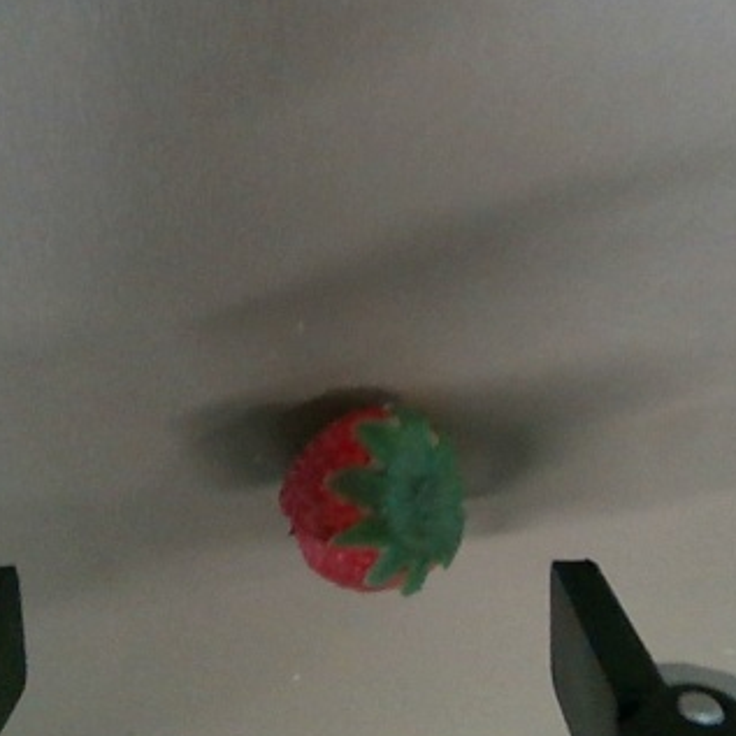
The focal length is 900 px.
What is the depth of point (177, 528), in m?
0.191
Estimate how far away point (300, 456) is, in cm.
16.4
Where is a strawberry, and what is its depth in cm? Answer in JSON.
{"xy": [370, 495], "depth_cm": 15.4}
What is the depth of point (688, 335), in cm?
16.1
